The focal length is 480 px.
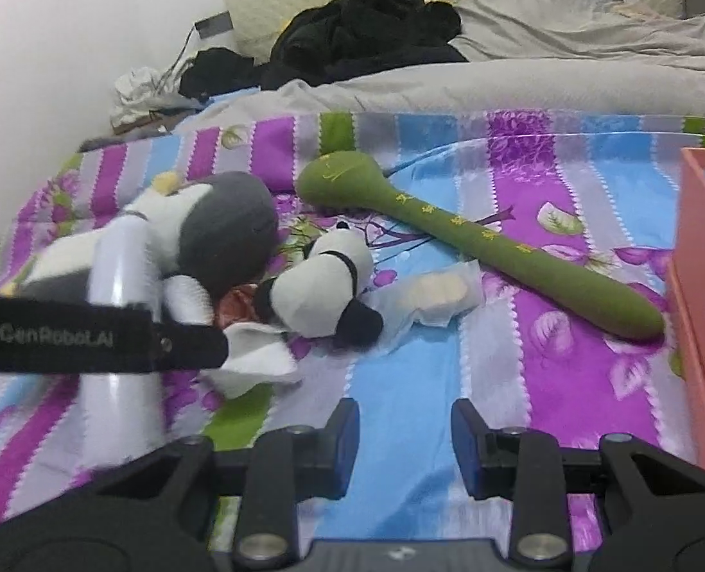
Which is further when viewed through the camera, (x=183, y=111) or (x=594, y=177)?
(x=183, y=111)

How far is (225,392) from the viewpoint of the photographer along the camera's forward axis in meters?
0.33

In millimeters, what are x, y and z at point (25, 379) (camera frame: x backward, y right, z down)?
(-425, -360, 97)

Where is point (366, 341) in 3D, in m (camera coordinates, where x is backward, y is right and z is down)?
(-0.345, 0.010, 0.040)

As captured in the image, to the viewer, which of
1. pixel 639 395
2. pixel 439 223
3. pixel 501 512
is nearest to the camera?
pixel 501 512

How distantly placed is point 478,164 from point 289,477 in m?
0.50

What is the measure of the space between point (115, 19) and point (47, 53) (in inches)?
18.26

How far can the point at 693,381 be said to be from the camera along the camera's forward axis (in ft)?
0.71

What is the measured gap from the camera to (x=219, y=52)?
5.674ft

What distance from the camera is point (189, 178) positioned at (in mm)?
668

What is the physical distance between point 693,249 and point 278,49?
1091 millimetres

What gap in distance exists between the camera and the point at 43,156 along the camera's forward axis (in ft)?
4.40

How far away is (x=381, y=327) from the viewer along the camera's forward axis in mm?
351

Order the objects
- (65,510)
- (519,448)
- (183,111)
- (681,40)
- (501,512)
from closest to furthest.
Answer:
(65,510) → (519,448) → (501,512) → (681,40) → (183,111)

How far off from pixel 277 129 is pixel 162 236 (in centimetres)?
30.7

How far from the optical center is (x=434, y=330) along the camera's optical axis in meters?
0.34

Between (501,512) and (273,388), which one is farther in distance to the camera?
(273,388)

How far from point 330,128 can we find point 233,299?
1.087ft

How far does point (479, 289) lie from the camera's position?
36.7cm

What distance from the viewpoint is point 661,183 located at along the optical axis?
42.9 centimetres

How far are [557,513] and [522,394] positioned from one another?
0.22m

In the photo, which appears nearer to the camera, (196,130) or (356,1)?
(196,130)

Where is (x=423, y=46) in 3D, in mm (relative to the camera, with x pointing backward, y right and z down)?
(-881, 134, -490)
